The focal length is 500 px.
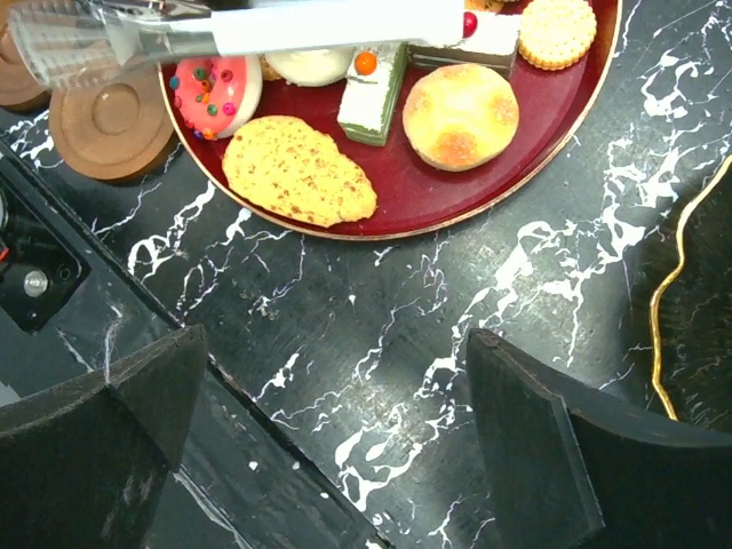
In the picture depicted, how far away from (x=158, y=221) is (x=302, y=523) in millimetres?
233

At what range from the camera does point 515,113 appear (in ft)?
0.958

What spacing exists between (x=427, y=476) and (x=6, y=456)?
0.281 meters

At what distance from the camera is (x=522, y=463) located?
10.0 centimetres

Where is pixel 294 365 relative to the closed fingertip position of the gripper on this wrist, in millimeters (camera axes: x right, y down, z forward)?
(-38, 42, 183)

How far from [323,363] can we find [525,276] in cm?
14.2

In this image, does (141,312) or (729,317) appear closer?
(729,317)

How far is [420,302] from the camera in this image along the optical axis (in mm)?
322

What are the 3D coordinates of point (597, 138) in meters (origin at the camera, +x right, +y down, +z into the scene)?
(0.145, -0.085, 0.313)

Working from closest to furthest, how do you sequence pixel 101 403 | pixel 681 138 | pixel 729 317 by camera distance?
1. pixel 101 403
2. pixel 729 317
3. pixel 681 138

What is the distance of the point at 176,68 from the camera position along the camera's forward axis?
34.3 centimetres

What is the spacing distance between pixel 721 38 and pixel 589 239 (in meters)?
0.147

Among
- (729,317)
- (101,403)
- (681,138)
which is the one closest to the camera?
(101,403)

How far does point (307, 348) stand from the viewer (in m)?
0.331

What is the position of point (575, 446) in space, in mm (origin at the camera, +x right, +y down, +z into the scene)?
(32, 27, 76)

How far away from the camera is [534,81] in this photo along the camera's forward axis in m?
0.320

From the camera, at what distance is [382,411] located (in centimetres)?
31.9

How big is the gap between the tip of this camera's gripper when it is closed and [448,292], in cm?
18.2

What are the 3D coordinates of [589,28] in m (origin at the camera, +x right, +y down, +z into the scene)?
(0.137, -0.151, 0.305)

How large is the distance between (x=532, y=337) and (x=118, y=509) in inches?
10.31

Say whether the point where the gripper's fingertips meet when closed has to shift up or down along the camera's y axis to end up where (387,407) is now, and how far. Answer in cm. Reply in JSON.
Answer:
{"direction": "down", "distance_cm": 6.7}

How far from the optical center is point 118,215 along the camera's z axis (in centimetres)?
36.5

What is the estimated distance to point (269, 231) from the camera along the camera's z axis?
34.4cm

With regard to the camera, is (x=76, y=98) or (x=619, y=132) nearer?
(x=619, y=132)

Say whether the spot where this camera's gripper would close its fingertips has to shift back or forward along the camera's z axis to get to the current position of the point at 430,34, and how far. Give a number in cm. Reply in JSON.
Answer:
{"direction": "forward", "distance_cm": 10.7}

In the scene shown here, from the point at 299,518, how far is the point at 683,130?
0.345 metres

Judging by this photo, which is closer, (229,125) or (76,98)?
(229,125)
